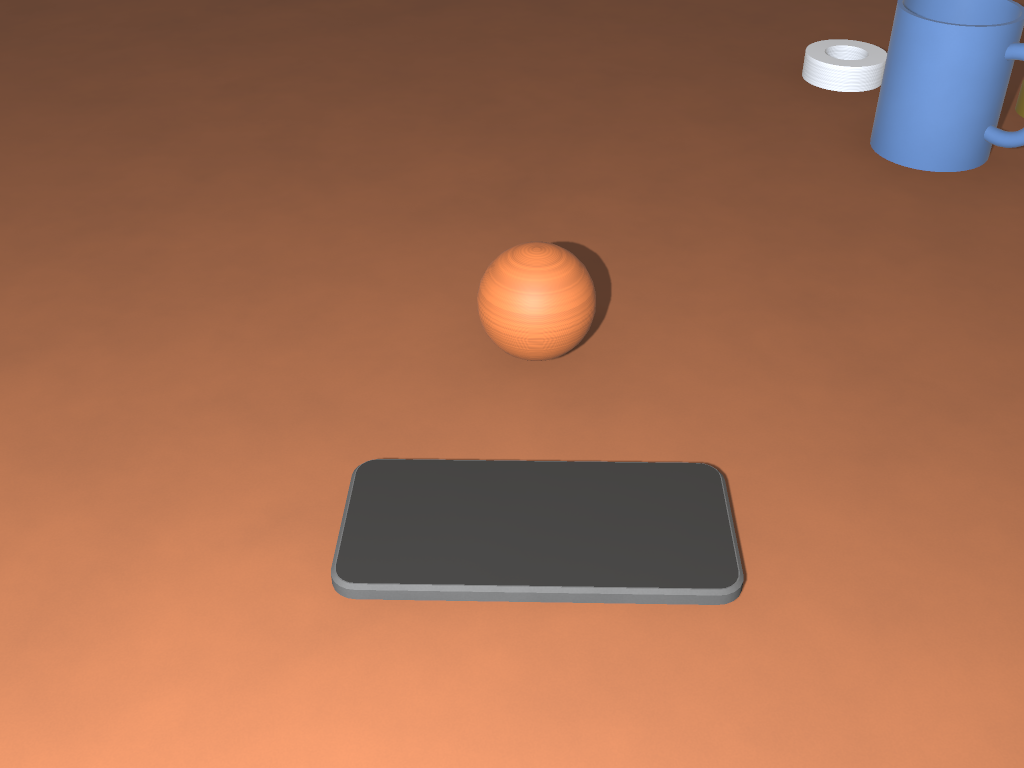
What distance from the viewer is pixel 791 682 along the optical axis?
37.7 cm

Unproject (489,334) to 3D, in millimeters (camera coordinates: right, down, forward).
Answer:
(-11, -23, 517)

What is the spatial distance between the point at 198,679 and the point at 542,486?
151mm

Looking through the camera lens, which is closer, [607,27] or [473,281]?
[473,281]

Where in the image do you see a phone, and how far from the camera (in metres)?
[537,533], 0.425 metres

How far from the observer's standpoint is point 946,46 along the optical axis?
65.6cm

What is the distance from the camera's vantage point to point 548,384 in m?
0.518

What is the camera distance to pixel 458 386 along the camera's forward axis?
0.517 meters

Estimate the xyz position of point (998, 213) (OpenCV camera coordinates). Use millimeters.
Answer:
(290, -101, 654)

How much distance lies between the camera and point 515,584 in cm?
40.3

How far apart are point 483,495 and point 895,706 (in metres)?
0.171

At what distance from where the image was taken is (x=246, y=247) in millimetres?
627

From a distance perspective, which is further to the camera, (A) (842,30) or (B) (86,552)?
(A) (842,30)

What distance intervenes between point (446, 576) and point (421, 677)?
4.1cm

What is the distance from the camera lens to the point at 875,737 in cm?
35.9

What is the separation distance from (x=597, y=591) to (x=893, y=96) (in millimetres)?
444

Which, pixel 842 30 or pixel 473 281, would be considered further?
pixel 842 30

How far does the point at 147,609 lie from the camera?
1.332ft
